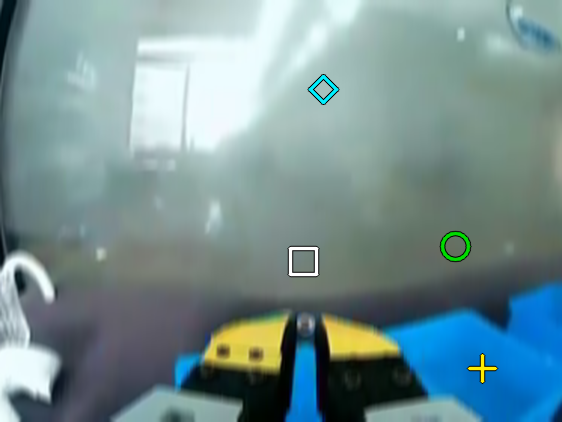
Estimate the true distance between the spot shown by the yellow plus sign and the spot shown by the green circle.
0.327 m
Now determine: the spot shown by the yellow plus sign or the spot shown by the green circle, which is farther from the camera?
The spot shown by the green circle
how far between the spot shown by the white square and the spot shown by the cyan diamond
0.254 m
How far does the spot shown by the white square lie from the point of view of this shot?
0.480 m
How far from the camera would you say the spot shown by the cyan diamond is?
0.427 m
